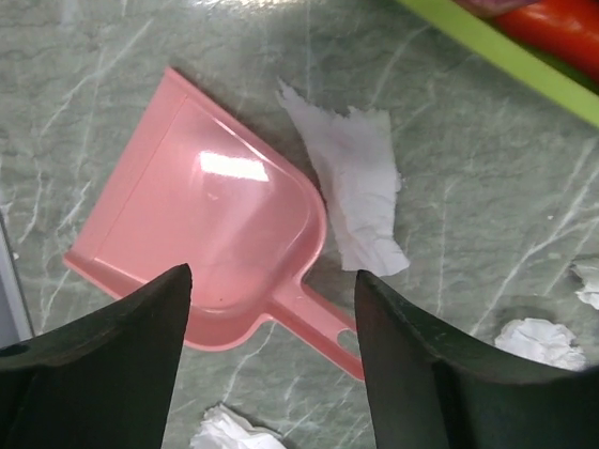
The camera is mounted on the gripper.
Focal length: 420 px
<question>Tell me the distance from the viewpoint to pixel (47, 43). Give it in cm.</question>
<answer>22.0 centimetres.</answer>
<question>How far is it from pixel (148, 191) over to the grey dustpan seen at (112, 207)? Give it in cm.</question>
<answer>Not in this picture.</answer>
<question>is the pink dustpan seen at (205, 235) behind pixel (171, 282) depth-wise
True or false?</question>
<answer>True.</answer>
